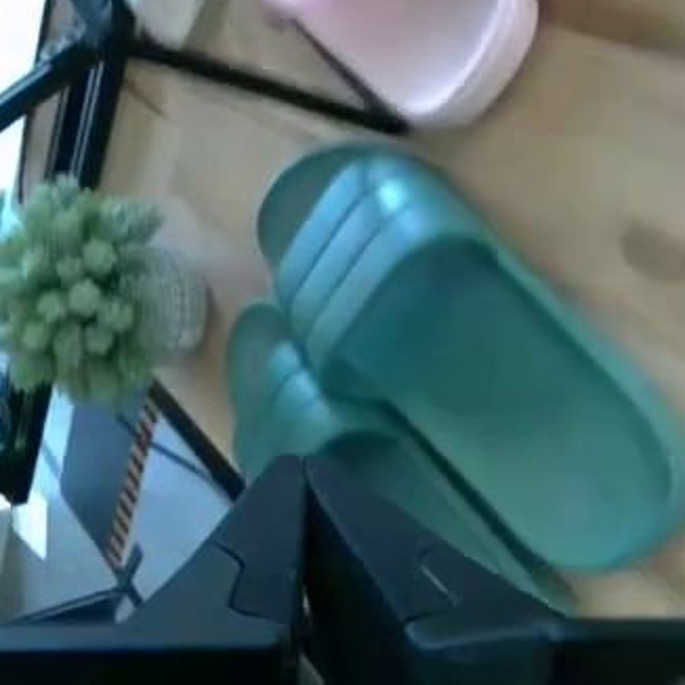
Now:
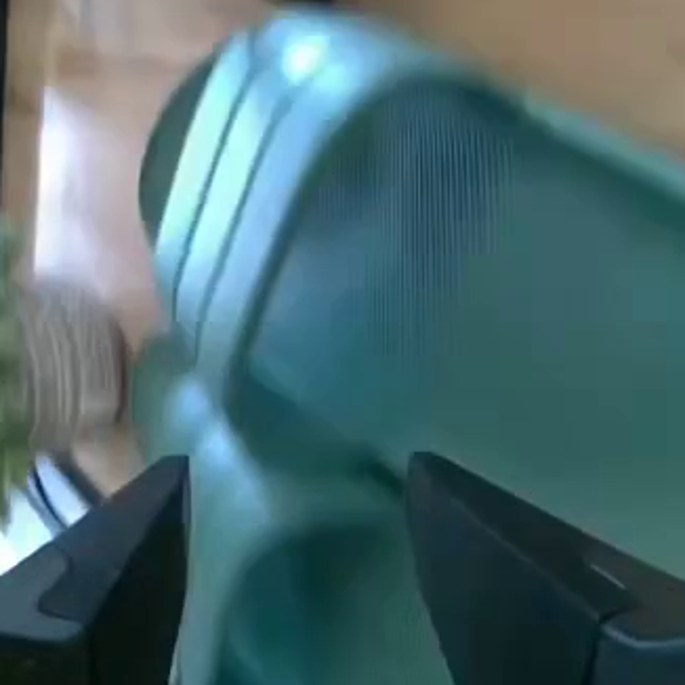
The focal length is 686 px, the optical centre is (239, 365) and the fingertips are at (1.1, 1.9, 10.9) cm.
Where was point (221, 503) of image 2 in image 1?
[305, 414]
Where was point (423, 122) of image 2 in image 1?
[448, 255]
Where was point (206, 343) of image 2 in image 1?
[313, 330]
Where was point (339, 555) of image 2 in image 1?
[365, 448]
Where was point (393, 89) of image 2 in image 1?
[442, 239]
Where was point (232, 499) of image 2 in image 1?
[312, 413]
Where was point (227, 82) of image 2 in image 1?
[343, 193]
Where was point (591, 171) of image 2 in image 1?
[516, 291]
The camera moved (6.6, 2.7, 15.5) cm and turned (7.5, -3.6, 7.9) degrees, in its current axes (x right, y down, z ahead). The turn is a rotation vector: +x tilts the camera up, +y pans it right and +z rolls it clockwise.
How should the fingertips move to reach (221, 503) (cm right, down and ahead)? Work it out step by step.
Match in image 1: (305, 414)
Lens distortion: small
Without the rotation = (305, 414) rotated by (-7.5, 3.6, -7.9) degrees = (363, 493)
Disparity in x = 363 - 221 = 142 px
Pixels from centre = 363 - 239 = 124 px
Depth = (focal length * move right - pixels from centre * move ahead) / disparity = (686 * 6.6 - 124 * 15.5) / 142 = (4527.6 - 1922) / 142 = 2605.6 / 142 = 18.3 cm
Right of the camera = (x - centre x) * depth / focal length = (221 - 239) * 18.3 / 686 = -0.5 cm
Down from the camera = (y - centre y) * depth / focal length = (503 - 365) * 18.3 / 686 = 3.7 cm
From the fingertips = (right, down, depth) - fingertips = (-0.5, 3.7, 18.3) - (1.1, 1.9, 10.9) = (-1.6, 1.8, 7.4) cm
Is that point where the fingertips would close? no
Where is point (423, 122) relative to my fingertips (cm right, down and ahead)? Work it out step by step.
Match in image 1: (448, 255)
Lens distortion: small
Without the rotation = (448, 255) rotated by (-7.5, 3.6, -7.9) degrees = (481, 313)
Disparity in y = 313 - 122 = 191 px
Pixels from centre = 313 - 365 = -52 px
Depth = (focal length * move down - pixels from centre * move ahead) / disparity = (686 * 2.7 - (-52) * 15.5) / 191 = (1852.2 - (-806)) / 191 = 2658.2 / 191 = 13.9 cm
Right of the camera = (x - centre x) * depth / focal length = (423 - 239) * 13.9 / 686 = 3.7 cm
Down from the camera = (y - centre y) * depth / focal length = (122 - 365) * 13.9 / 686 = -4.9 cm
From the fingertips = (right, down, depth) - fingertips = (3.7, -4.9, 13.9) - (1.1, 1.9, 10.9) = (2.6, -6.8, 3.0) cm
Is that point where the fingertips would close? no
